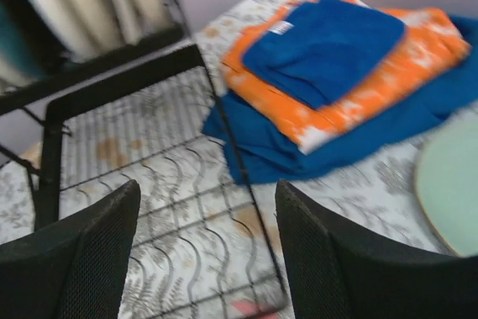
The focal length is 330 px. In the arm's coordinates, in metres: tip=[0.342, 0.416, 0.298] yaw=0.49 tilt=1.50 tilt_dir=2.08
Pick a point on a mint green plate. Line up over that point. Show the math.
Mint green plate: at (447, 167)
Spot straight below the gripper: (277, 303)
Error right in the image ≈ 0.212 m
Error up in the image ≈ 0.130 m
Image right, in the arm's axes = (cos(yaw), sin(yaw)) = (cos(0.49), sin(0.49)) = (0.882, 0.471)
Image up, in the arm's axes = (-sin(yaw), cos(yaw)) = (-0.471, 0.882)
Move = error right × image right + error up × image up = 0.212 × (0.882, 0.471) + 0.130 × (-0.471, 0.882) = (0.126, 0.215) m
Goal = tip + move = (0.342, 0.416) + (0.126, 0.215) = (0.468, 0.631) m
Distance to move = √(0.126² + 0.215²) = 0.249 m
Lined up already (within 0.02 m)? 0.249 ≥ 0.02, so no
